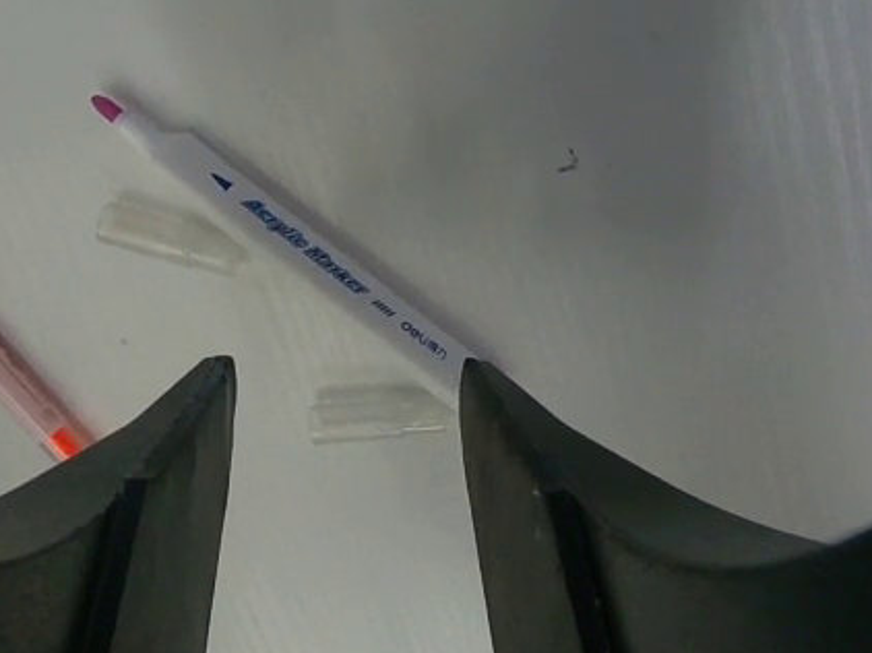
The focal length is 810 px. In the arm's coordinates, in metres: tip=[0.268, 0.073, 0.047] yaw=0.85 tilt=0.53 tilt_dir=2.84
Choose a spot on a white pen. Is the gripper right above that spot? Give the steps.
White pen: pixel (418, 339)
Spot straight below the gripper: (384, 298)
Gap right in the picture ≈ 0.008 m
Gap up in the picture ≈ -0.009 m
Picture right, in the arm's axes = (cos(yaw), sin(yaw)) = (cos(0.85), sin(0.85)) = (0.660, 0.751)
Picture up, in the arm's axes = (-sin(yaw), cos(yaw)) = (-0.751, 0.660)
Move = gap right × picture right + gap up × picture up = 0.008 × (0.660, 0.751) + (-0.009) × (-0.751, 0.660) = (0.012, 0.000) m
Target = tip + move = (0.268, 0.073) + (0.012, 0.000) = (0.280, 0.073) m
Distance to move = √(0.012² + 0.000²) = 0.012 m
Lined up (within 0.02 m)? 0.012 < 0.02, so yes
